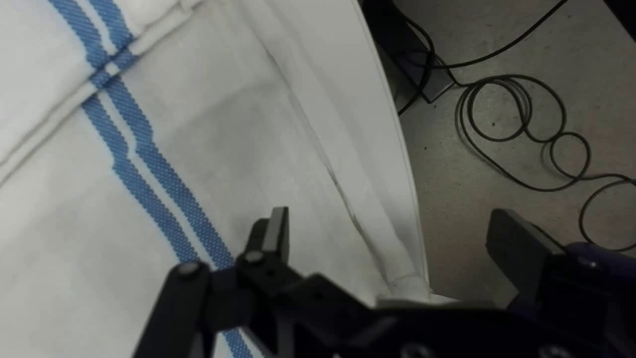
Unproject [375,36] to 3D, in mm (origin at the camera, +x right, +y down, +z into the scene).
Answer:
(132, -334, 849)

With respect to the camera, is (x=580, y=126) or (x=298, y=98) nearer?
(x=298, y=98)

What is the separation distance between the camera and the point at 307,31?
169mm

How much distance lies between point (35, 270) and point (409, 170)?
19.9cm

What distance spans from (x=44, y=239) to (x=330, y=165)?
0.15m

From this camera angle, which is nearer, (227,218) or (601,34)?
(227,218)

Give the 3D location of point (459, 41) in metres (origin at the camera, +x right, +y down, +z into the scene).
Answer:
(0.346, -0.339, 0.896)

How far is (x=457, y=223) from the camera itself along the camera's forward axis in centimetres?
97.1

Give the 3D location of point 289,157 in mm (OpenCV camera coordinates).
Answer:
(-14, -11, 177)

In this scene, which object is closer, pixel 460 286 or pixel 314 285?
pixel 314 285

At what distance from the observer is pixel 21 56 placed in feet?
0.57

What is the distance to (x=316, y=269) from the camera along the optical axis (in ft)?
0.60

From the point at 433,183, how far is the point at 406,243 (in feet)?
2.67

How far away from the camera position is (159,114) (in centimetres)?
17.7

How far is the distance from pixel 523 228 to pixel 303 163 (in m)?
0.10

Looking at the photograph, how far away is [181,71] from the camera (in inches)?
6.86

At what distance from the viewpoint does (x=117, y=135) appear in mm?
180

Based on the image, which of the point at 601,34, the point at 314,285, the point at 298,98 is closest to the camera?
the point at 314,285

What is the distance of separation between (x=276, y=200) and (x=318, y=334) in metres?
0.10

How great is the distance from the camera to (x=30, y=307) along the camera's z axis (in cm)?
19.4

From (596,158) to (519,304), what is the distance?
1.360 feet

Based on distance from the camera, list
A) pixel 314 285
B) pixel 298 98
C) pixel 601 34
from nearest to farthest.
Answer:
1. pixel 314 285
2. pixel 298 98
3. pixel 601 34

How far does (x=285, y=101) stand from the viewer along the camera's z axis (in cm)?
17.4
